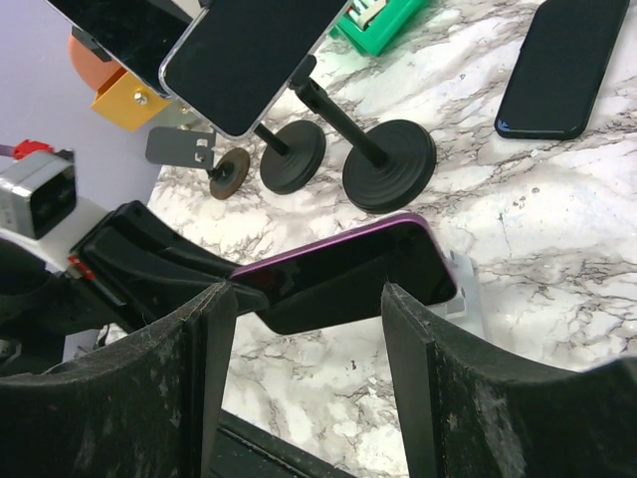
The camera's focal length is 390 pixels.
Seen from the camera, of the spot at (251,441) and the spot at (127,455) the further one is the spot at (251,441).
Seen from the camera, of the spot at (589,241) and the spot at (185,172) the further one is the spot at (185,172).
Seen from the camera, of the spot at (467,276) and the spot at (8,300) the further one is the spot at (467,276).
